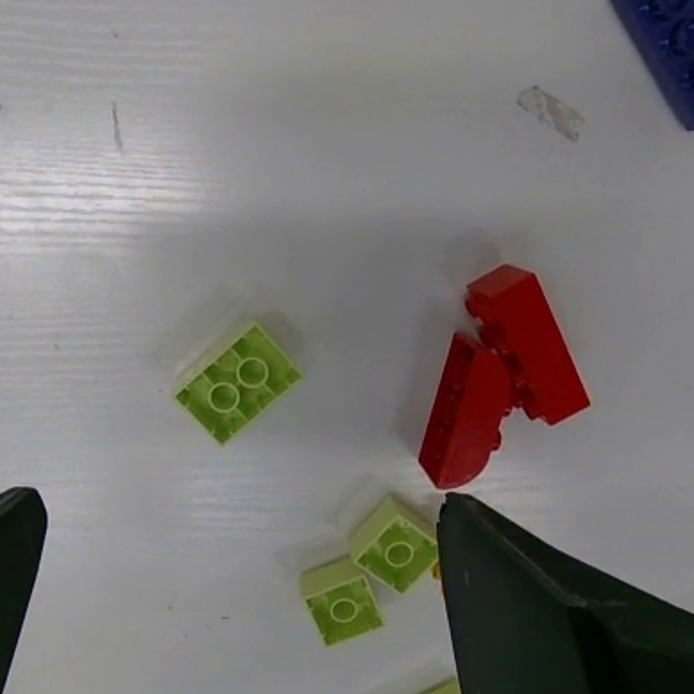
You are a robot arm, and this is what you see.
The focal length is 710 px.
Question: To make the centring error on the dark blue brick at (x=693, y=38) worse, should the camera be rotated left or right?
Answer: left

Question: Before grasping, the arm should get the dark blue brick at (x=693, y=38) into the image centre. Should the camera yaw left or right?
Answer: right

